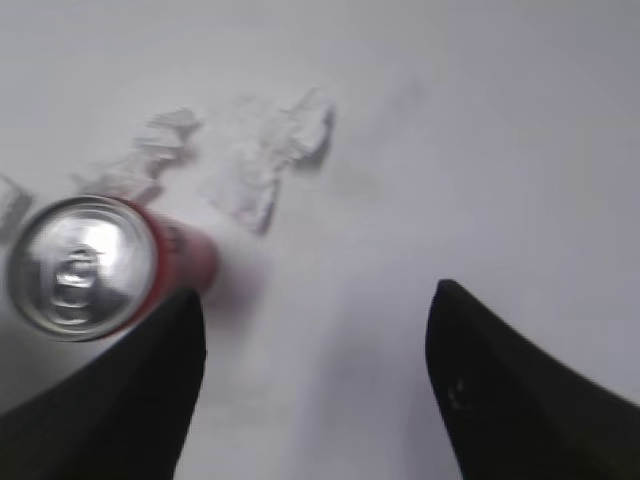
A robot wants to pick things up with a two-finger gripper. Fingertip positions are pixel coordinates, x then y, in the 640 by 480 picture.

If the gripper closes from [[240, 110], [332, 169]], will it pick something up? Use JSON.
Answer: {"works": true}

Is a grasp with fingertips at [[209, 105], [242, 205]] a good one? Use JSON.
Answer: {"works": false, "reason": "finger_hits_object"}

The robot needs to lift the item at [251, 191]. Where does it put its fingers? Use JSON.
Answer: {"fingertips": [[238, 96], [331, 181]]}

